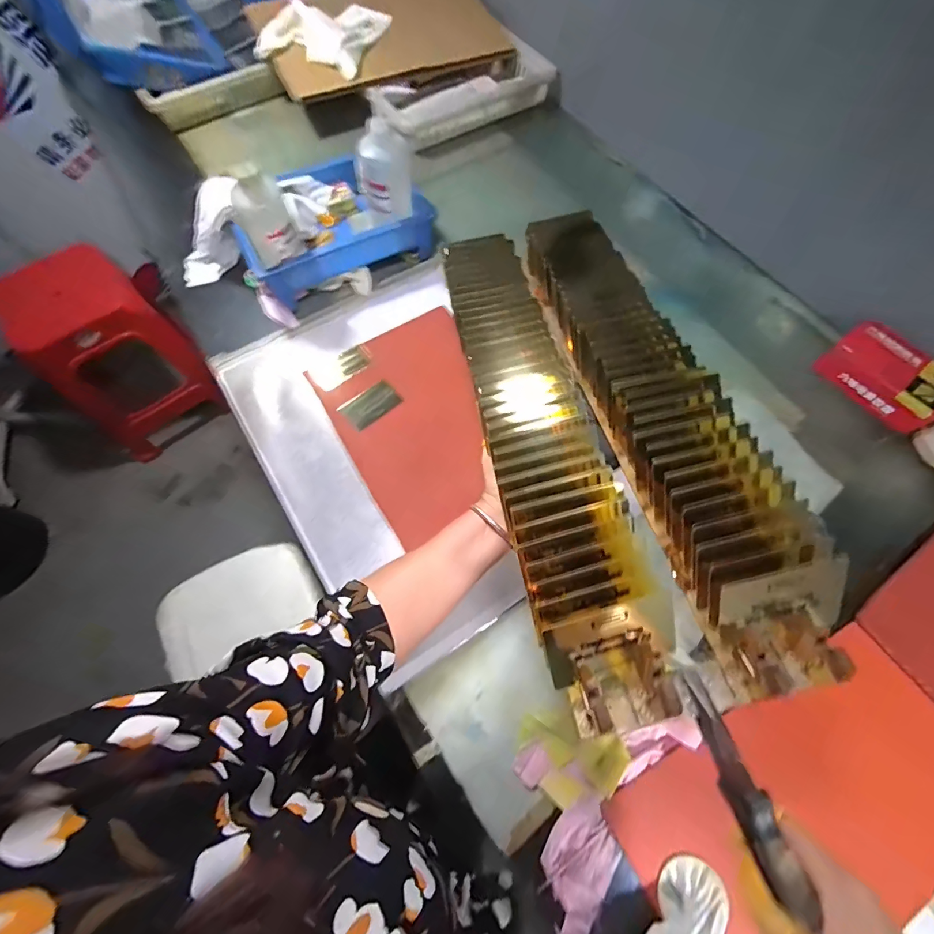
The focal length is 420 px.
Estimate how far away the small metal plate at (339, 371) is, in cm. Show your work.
Edge pixels: (315, 385), (366, 351)
Actual size ≈ 9.8 cm
Apparent size = √((366 - 315)² + (385 - 351)²) = 61 px
Depth = focal length × actual size / apparent size = 420 × 9.8 / 61 = 67.5 cm
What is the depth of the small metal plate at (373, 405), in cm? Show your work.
Edge pixels: (346, 421), (394, 388)
Actual size ≈ 8.7 cm
Apparent size = √((394 - 346)² + (421 - 388)²) = 58 px
Depth = focal length × actual size / apparent size = 420 × 8.7 / 58 = 63.0 cm
